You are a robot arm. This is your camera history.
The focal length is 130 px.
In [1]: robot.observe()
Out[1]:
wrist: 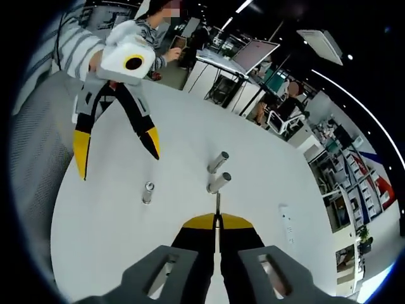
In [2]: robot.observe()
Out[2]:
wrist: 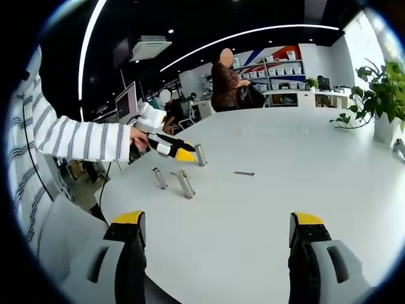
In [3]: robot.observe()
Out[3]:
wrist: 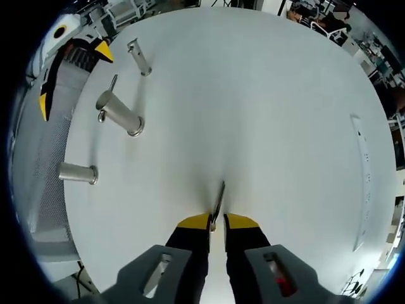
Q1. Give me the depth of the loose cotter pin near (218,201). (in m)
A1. 0.132 metres

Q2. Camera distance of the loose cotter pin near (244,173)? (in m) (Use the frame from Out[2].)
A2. 0.322 metres

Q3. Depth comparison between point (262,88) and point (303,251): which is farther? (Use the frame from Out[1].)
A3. point (262,88)

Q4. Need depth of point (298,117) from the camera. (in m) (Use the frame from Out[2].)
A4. 0.609 metres

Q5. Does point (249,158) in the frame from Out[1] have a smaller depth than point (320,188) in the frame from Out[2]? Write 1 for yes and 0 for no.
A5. 0

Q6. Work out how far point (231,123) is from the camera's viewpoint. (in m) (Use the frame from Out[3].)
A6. 0.150 metres

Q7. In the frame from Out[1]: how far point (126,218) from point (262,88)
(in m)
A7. 1.947 metres

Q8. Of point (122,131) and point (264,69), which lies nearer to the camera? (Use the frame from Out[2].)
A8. point (122,131)

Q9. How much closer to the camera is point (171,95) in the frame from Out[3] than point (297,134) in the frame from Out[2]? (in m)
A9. 0.278 metres

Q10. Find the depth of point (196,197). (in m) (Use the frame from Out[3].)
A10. 0.135 metres

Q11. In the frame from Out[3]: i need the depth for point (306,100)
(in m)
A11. 0.158 metres

